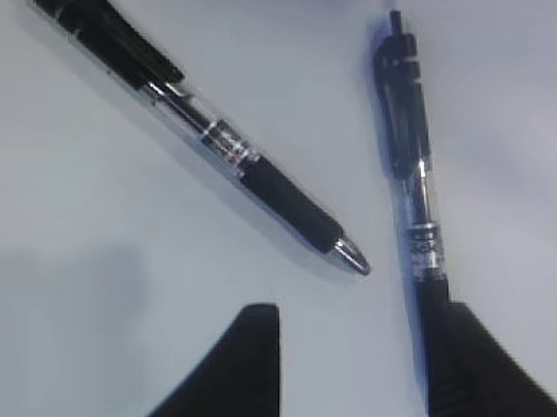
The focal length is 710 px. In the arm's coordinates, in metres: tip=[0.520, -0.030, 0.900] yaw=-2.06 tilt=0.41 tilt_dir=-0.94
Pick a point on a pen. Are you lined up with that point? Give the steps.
Pen: at (71, 2)
Going straight down, the gripper lands at: (283, 258)
Offset right in the image ≈ -0.067 m
Offset up in the image ≈ 0.082 m
Image right, in the arm's axes = (cos(yaw), sin(yaw)) = (cos(-2.06), sin(-2.06)) = (-0.470, -0.883)
Image up, in the arm's axes = (-sin(yaw), cos(yaw)) = (0.883, -0.470)
Move = offset right * image right + offset up * image up = -0.067 * (-0.470, -0.883) + 0.082 * (0.883, -0.470) = (0.104, 0.021) m
Target = tip + move = (0.520, -0.030) + (0.104, 0.021) = (0.624, -0.009) m
Distance to move = sqrt(0.104^2 + 0.021^2) = 0.106 m
Lined up (within 0.02 m)? 0.106 >= 0.02, so no
